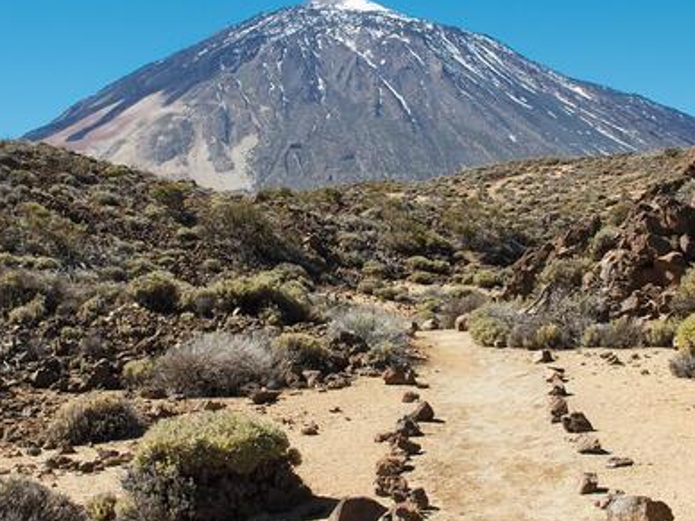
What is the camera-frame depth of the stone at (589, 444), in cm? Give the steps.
Edge pixels: (573, 444), (602, 444)
Physical span parallel to the image plane ≈ 30.0 cm
Span in pixels = 602 - 573 = 29 px
Focal length ≈ 910 px
Depth = focal length * physical span / span in pixels = 910 * 30.0 / 29 = 941.4 cm
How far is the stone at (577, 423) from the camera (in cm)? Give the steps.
Edge pixels: (560, 423), (591, 423)
Physical span parallel to the image plane ≈ 34.6 cm
Span in pixels = 591 - 560 = 31 px
Depth = focal length * physical span / span in pixels = 910 * 34.6 / 31 = 1015.7 cm
